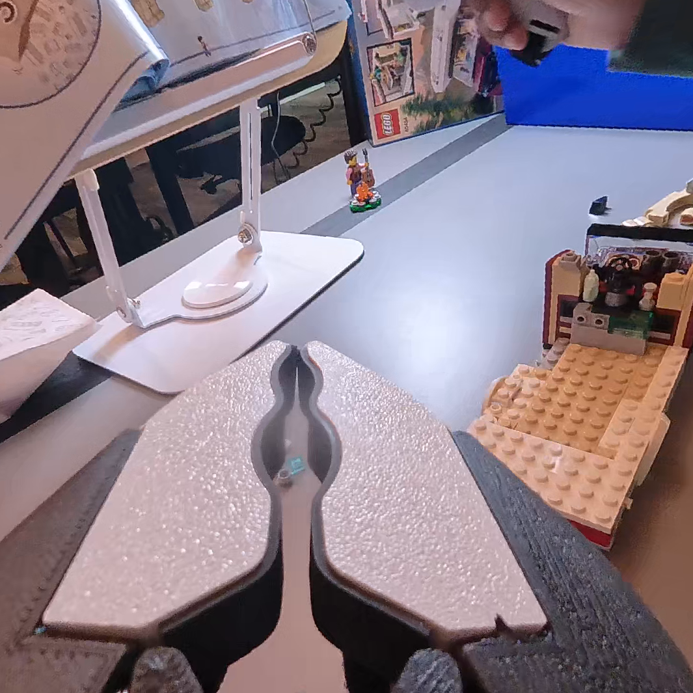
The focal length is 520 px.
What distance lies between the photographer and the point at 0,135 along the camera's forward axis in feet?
0.746

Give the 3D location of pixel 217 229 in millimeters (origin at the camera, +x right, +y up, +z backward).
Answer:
(-149, 127, -587)

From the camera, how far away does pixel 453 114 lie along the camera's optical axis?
0.709m

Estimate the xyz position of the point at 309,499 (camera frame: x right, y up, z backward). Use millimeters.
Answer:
(-20, -75, -247)

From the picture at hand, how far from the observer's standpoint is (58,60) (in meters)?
0.233

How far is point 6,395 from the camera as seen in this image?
335mm

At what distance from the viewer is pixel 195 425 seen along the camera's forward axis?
0.307ft

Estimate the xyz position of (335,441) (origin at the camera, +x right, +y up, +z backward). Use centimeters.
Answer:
(-0.3, -1.8, -9.3)

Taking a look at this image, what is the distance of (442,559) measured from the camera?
0.236ft

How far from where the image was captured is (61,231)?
2573mm

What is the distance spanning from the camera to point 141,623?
59mm

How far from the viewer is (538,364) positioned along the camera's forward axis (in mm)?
292
